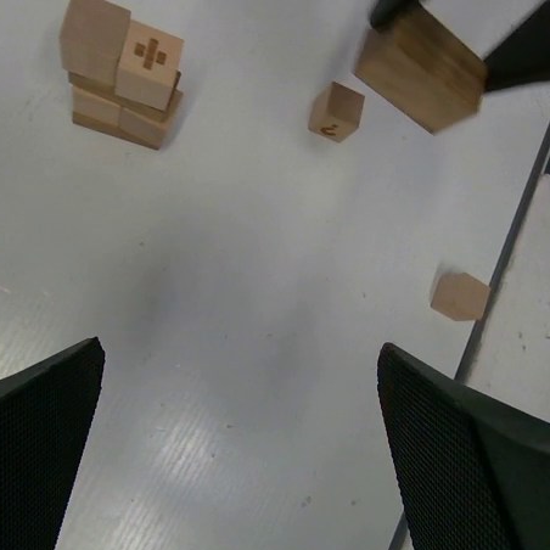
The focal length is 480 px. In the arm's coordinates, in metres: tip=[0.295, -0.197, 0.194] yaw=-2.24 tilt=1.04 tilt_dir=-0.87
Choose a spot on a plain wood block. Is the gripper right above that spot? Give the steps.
Plain wood block: at (416, 63)
Going straight down, the gripper lands at: (162, 352)
Error right in the image ≈ 0.086 m
Error up in the image ≈ 0.128 m
Image right, in the arm's axes = (cos(yaw), sin(yaw)) = (cos(-2.24), sin(-2.24)) = (-0.620, -0.784)
Image up, in the arm's axes = (-sin(yaw), cos(yaw)) = (0.784, -0.620)
Move = error right * image right + error up * image up = 0.086 * (-0.620, -0.784) + 0.128 * (0.784, -0.620) = (0.047, -0.147) m
Target = tip + move = (0.295, -0.197) + (0.047, -0.147) = (0.342, -0.344) m
Distance to move = sqrt(0.047^2 + (-0.147)^2) = 0.154 m
Lined up (within 0.02 m)? 0.154 >= 0.02, so no
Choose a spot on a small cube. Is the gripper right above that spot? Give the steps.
Small cube: at (461, 295)
Going straight down, the gripper lands at: (162, 352)
Error right in the image ≈ 0.238 m
Error up in the image ≈ 0.049 m
Image right, in the arm's axes = (cos(yaw), sin(yaw)) = (cos(-2.24), sin(-2.24)) = (-0.620, -0.784)
Image up, in the arm's axes = (-sin(yaw), cos(yaw)) = (0.784, -0.620)
Move = error right * image right + error up * image up = 0.238 * (-0.620, -0.784) + 0.049 * (0.784, -0.620) = (-0.109, -0.217) m
Target = tip + move = (0.295, -0.197) + (-0.109, -0.217) = (0.186, -0.414) m
Distance to move = sqrt((-0.109)^2 + (-0.217)^2) = 0.243 m
Lined up (within 0.02 m)? 0.243 >= 0.02, so no
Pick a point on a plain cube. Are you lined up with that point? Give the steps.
Plain cube: at (94, 29)
Going straight down, the gripper lands at: (162, 352)
Error right in the image ≈ -0.053 m
Error up in the image ≈ 0.162 m
Image right, in the arm's axes = (cos(yaw), sin(yaw)) = (cos(-2.24), sin(-2.24)) = (-0.620, -0.784)
Image up, in the arm's axes = (-sin(yaw), cos(yaw)) = (0.784, -0.620)
Move = error right * image right + error up * image up = -0.053 * (-0.620, -0.784) + 0.162 * (0.784, -0.620) = (0.160, -0.059) m
Target = tip + move = (0.295, -0.197) + (0.160, -0.059) = (0.455, -0.256) m
Distance to move = sqrt(0.160^2 + (-0.059)^2) = 0.171 m
Lined up (within 0.02 m)? 0.171 >= 0.02, so no
